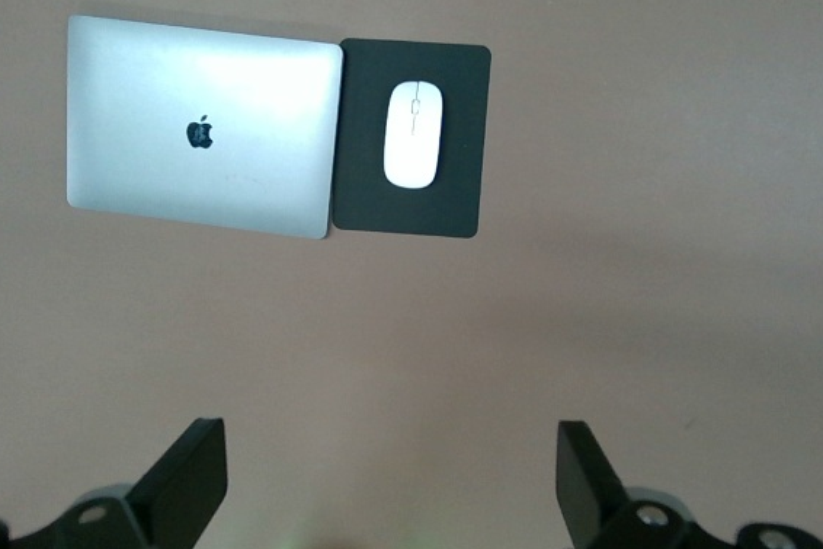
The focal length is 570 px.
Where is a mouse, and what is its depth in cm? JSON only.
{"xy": [416, 102], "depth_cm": 60.6}
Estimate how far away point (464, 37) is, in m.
0.60
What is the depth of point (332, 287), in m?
0.65
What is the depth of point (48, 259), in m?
0.66
